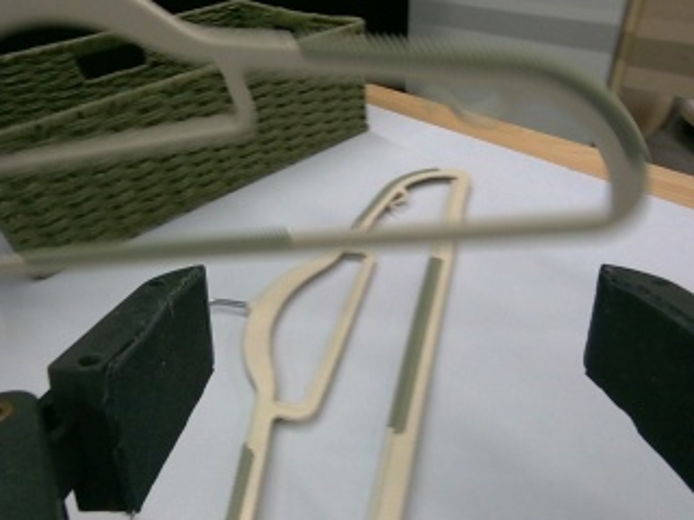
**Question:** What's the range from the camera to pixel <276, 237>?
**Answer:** It's 386 mm away.

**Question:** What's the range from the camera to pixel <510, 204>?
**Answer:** It's 409 mm away.

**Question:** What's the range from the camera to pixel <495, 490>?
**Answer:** It's 224 mm away.

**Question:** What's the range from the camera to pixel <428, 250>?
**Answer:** It's 372 mm away.

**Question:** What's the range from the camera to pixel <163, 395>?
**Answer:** It's 78 mm away.

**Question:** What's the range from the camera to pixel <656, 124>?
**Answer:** It's 1692 mm away.

